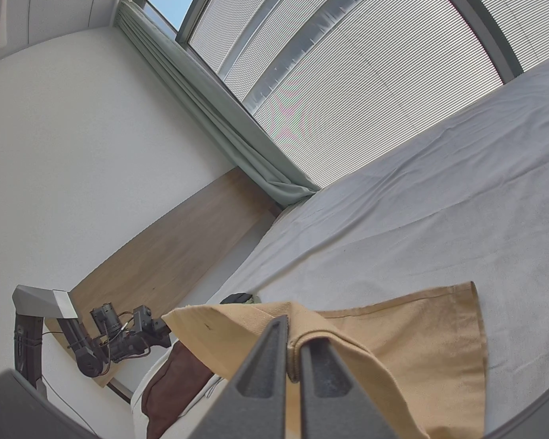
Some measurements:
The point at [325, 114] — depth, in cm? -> ~109.5 centimeters.
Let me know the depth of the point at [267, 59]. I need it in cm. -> ~107.0 centimeters.
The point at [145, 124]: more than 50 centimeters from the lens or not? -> Yes.
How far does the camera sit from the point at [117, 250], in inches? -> ~34.1 inches.
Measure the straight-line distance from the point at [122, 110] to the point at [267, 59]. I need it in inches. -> ~40.1 inches.
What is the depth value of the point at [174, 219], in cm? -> ~108.3 centimeters.
